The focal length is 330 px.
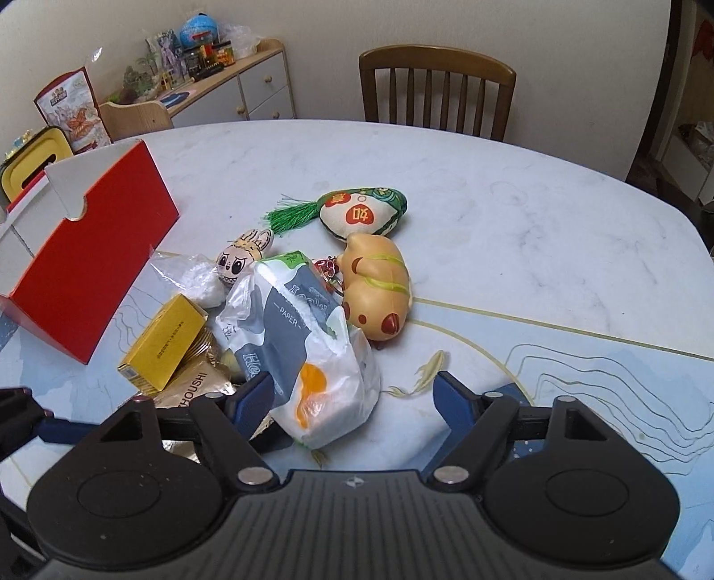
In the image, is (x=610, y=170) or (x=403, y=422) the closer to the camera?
(x=403, y=422)

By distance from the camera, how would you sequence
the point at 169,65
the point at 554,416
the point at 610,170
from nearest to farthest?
the point at 554,416 → the point at 169,65 → the point at 610,170

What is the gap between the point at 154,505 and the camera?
0.041 meters

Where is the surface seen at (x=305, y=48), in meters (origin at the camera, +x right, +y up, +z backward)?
(-0.163, 0.833, -0.876)

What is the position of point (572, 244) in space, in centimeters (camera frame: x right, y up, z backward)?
(21.8, 5.4, -28.0)

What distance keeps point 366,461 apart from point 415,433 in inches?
1.39

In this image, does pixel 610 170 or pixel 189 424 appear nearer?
pixel 189 424

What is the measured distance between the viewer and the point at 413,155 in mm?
382

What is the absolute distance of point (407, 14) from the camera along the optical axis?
71.7 centimetres

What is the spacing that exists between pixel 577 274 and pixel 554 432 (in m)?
0.254

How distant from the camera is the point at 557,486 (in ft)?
0.152

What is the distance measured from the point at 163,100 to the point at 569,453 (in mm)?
928

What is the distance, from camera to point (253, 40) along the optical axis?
801 mm

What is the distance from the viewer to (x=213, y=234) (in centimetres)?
32.0

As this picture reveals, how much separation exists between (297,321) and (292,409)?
0.047 metres

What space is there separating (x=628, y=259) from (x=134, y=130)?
919 millimetres

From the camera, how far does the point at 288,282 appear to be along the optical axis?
0.622 feet

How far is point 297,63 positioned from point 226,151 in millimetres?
770

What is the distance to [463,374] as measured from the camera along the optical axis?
21.4 cm

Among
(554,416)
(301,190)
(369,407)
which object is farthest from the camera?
(301,190)

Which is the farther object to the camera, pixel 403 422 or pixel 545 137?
pixel 545 137

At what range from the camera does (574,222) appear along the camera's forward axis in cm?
29.8

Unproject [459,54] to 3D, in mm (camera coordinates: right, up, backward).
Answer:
(288, 665, -697)
